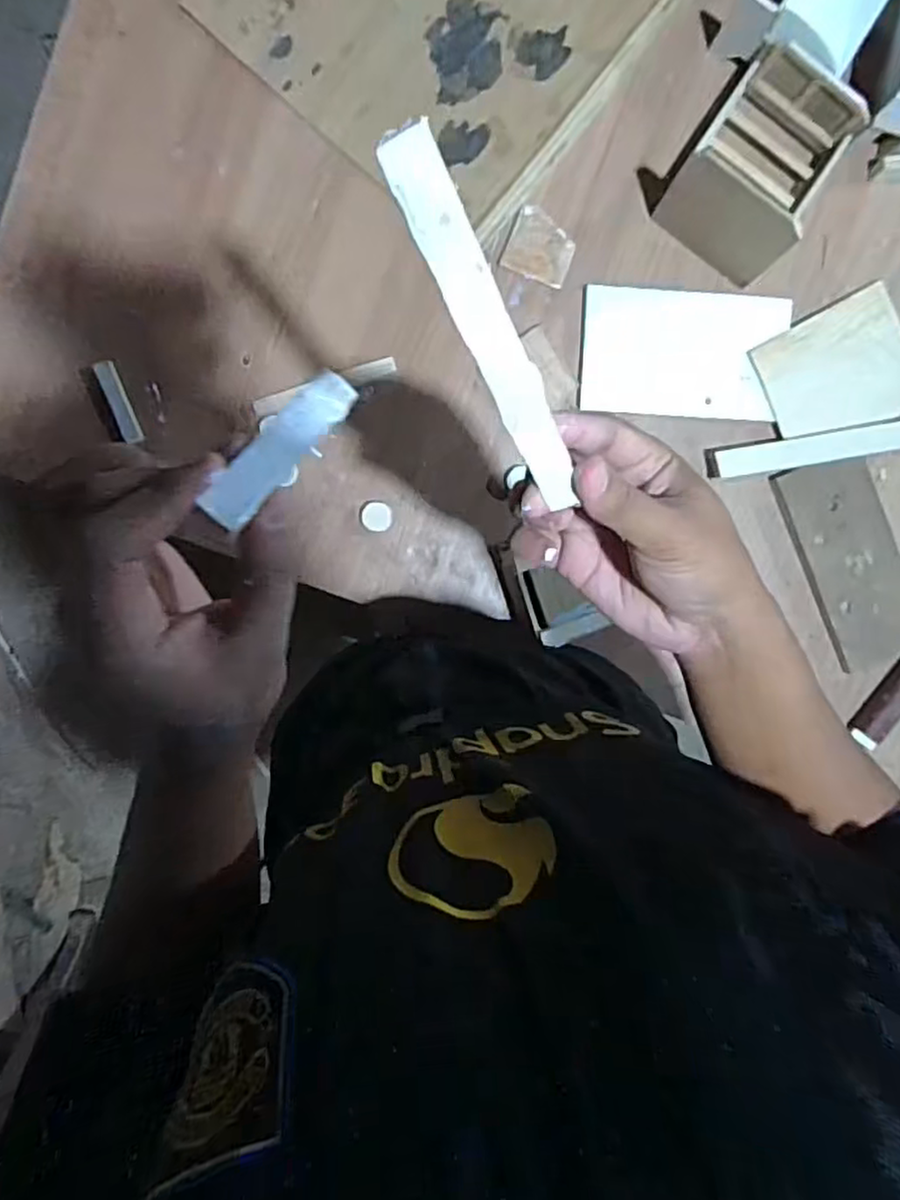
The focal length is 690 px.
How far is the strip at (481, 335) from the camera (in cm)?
24.1
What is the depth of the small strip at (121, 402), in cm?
67.5
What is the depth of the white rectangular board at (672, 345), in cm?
69.7
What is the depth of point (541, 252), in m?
0.679
